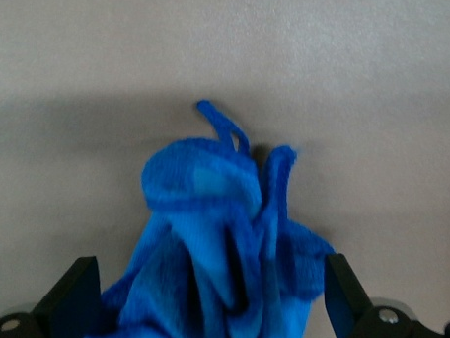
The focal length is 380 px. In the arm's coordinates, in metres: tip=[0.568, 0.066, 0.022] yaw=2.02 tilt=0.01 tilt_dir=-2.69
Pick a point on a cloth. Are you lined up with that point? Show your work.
Cloth: at (222, 280)
Where the gripper would land: (212, 262)
Error right in the picture ≈ 0.005 m
Error up in the picture ≈ 0.004 m
Picture right, in the arm's axes = (cos(yaw), sin(yaw)) = (cos(2.02), sin(2.02)) = (-0.434, 0.901)
Picture up, in the arm's axes = (-sin(yaw), cos(yaw)) = (-0.901, -0.434)
Move = error right × picture right + error up × picture up = 0.005 × (-0.434, 0.901) + 0.004 × (-0.901, -0.434) = (-0.006, 0.003) m
New position = tip + move = (0.568, 0.066) + (-0.006, 0.003) = (0.562, 0.069) m
Distance to move = √((-0.006)² + 0.003²) = 0.007 m
Lined up (within 0.02 m)? 0.007 < 0.02, so yes
